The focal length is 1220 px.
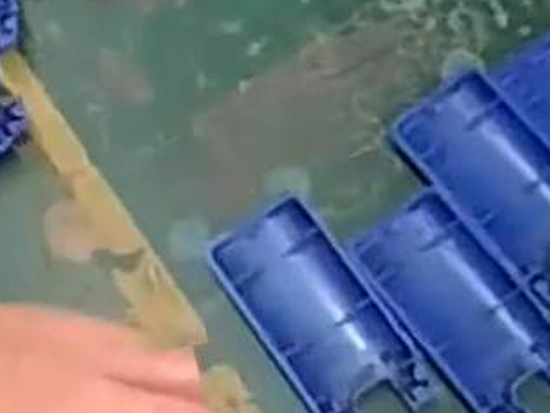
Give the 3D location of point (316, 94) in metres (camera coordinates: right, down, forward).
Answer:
(0.017, -0.046, 0.508)

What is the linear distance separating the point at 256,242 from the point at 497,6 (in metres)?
0.15

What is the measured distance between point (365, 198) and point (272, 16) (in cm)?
9.0

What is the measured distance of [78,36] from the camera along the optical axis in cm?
51.5

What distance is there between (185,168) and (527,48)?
5.75 inches

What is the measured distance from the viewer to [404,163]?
0.50m

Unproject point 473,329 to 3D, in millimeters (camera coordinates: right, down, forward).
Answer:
(74, 46, 474)

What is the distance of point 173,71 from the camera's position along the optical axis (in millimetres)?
510

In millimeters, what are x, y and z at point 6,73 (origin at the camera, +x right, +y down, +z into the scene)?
(-111, -55, 499)

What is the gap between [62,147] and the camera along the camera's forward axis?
491mm

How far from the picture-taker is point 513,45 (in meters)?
0.52

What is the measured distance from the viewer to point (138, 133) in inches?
19.75

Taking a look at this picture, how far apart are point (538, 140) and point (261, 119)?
10.9cm

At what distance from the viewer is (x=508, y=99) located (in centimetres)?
49.8

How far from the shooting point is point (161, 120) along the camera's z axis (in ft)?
1.65

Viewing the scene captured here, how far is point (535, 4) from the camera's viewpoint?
522 millimetres

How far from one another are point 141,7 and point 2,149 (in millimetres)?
87
